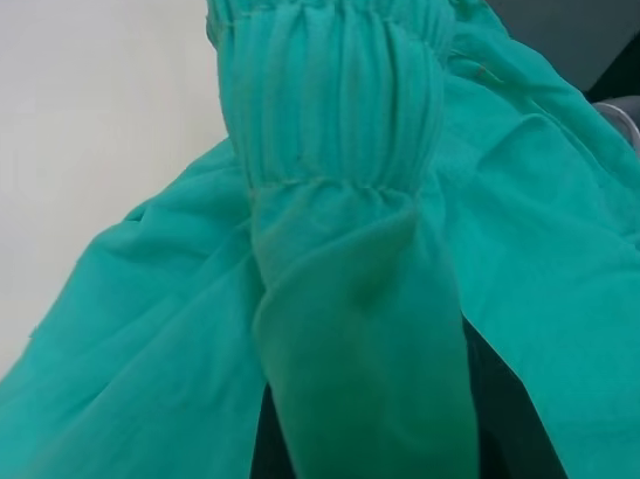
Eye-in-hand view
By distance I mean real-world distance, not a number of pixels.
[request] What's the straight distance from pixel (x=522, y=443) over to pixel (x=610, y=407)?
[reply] 5 cm
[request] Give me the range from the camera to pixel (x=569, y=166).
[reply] 14 cm
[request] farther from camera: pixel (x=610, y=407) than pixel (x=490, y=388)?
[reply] yep
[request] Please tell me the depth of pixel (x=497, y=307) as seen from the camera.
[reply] 11 cm
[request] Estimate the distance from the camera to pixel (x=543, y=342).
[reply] 10 cm
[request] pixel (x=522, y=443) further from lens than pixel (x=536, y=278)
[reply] nope
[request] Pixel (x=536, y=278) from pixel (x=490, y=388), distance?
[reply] 6 cm
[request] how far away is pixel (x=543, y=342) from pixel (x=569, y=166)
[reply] 6 cm
